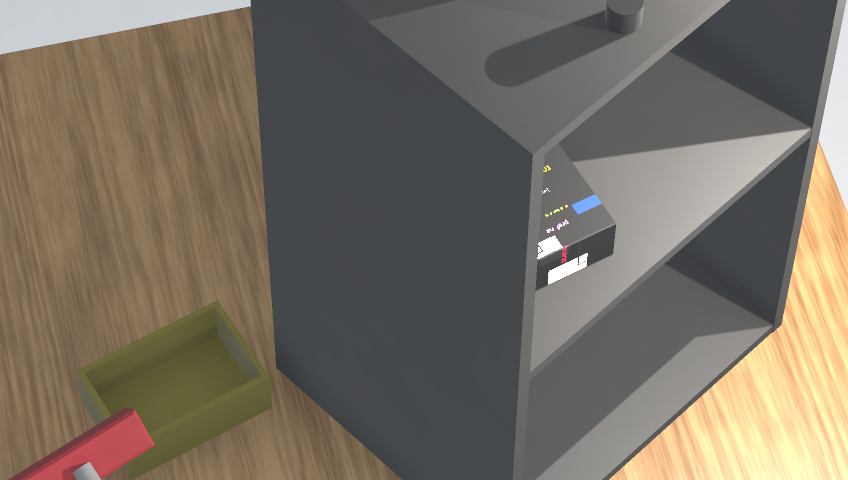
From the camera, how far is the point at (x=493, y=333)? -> The point at (x=493, y=333) appears at a camera distance of 6.0 feet.
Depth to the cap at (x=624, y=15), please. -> The estimated depth of the cap at (x=624, y=15) from the camera is 5.5 feet.
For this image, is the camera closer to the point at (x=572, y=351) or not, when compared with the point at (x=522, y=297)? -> No
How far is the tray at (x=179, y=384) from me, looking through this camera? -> The tray at (x=179, y=384) has a depth from the camera of 7.1 feet.
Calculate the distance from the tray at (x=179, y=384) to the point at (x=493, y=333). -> The Euclidean distance from the tray at (x=179, y=384) to the point at (x=493, y=333) measures 1.3 feet.
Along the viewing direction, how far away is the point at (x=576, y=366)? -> The estimated depth of the point at (x=576, y=366) from the camera is 7.1 feet.
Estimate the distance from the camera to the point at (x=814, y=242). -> The point at (x=814, y=242) appears at a camera distance of 7.3 feet.
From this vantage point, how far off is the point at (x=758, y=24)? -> From the lens, the point at (x=758, y=24) is about 6.4 feet away.
